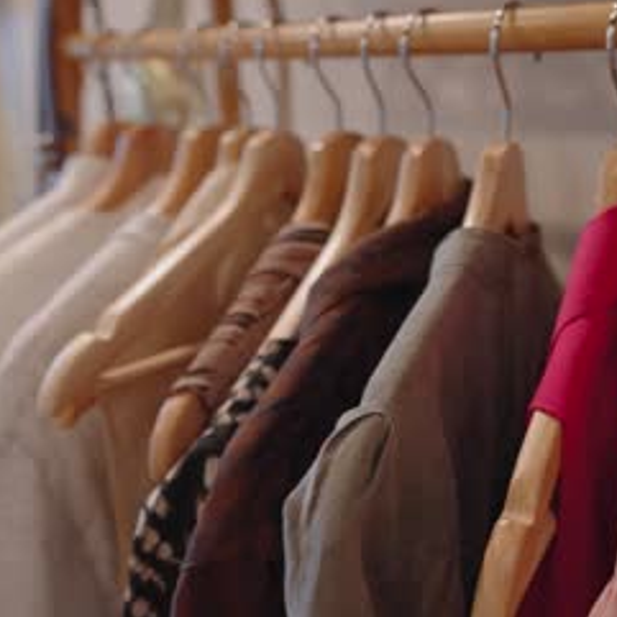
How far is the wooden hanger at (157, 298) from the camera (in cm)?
58.5
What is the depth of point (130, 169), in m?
0.77
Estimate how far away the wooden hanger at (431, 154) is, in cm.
55.2
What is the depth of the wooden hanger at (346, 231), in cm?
56.9
